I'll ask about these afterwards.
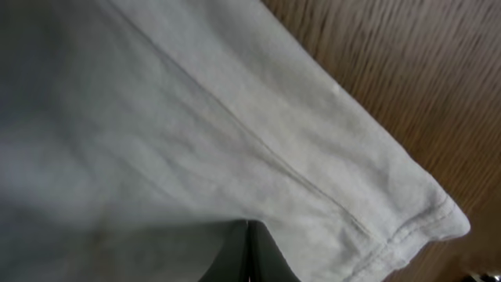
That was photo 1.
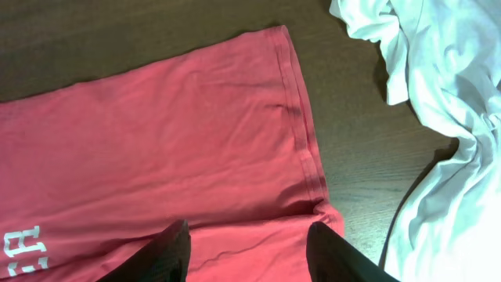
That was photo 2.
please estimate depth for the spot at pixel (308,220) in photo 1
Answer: approx. 96 millimeters
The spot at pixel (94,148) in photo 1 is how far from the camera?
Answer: approx. 73 millimeters
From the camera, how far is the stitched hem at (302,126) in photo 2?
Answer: approx. 293 millimeters
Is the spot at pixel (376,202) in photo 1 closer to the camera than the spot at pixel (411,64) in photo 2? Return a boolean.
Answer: true
